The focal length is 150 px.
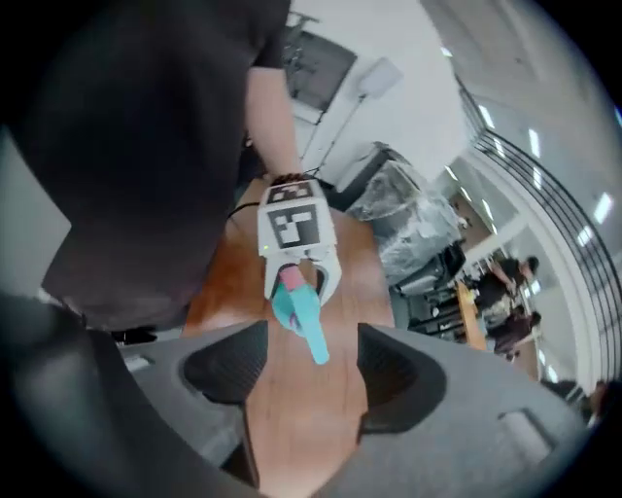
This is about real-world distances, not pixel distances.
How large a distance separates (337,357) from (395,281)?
1.126m

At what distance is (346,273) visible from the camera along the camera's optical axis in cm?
46.8

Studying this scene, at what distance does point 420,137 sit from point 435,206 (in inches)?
62.81

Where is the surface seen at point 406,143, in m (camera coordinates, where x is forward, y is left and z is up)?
(1.450, -1.196, 1.342)

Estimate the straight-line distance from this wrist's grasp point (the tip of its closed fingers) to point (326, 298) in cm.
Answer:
15.2

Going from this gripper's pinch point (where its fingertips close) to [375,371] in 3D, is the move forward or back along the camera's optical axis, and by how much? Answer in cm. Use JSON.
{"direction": "back", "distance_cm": 3.1}

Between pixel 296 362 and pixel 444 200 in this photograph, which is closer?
pixel 296 362

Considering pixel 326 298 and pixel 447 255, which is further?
pixel 447 255

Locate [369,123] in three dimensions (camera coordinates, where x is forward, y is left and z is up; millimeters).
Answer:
(1282, -632, 1398)

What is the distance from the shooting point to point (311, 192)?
0.499 ft

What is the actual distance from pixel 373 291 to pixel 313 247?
1.313 feet

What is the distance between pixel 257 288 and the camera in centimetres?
32.8

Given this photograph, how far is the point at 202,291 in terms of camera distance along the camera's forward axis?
26.9 centimetres

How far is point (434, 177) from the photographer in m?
1.844

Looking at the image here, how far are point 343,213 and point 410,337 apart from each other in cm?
62.0

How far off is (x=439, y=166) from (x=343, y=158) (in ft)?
5.241

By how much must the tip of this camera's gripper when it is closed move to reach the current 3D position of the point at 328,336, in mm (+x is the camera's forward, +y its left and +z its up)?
(231, -45, -167)

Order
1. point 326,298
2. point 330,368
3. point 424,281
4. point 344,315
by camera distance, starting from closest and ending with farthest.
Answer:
point 326,298
point 330,368
point 344,315
point 424,281

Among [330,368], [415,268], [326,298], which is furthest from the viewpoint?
[415,268]

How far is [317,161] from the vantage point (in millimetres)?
1685

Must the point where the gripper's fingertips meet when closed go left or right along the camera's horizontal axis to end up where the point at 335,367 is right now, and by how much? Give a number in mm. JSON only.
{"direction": "right", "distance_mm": 63}

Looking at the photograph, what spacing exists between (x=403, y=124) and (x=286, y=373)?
2292mm

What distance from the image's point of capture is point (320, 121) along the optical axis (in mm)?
1270

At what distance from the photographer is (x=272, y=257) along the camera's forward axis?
215 millimetres

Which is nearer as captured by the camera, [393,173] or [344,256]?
[344,256]

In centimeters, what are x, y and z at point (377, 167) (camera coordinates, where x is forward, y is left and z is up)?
(124.4, -62.0, 77.6)

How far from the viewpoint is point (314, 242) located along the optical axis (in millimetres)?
172
